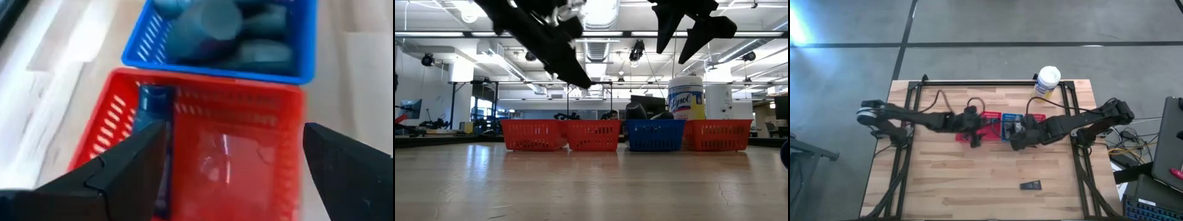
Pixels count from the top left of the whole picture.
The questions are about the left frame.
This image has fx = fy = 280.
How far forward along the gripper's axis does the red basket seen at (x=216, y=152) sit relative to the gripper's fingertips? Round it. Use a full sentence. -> The remaining forward travel before the fingers are even with the red basket seen at (x=216, y=152) is 11 cm.
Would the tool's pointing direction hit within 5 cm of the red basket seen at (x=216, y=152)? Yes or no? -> No
